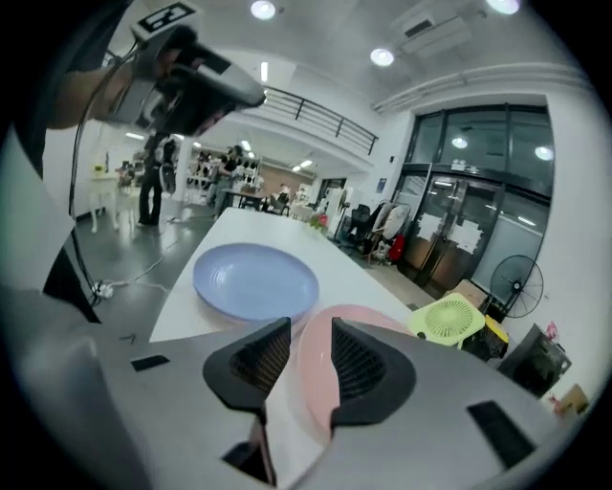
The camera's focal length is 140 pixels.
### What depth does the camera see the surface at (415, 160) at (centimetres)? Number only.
340.6

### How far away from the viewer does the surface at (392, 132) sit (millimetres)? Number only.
3732

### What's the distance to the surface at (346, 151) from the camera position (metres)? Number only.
4.143

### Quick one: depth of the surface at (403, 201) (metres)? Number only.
3.660

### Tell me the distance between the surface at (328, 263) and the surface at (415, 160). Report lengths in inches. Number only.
195.1

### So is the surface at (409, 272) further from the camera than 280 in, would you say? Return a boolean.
False

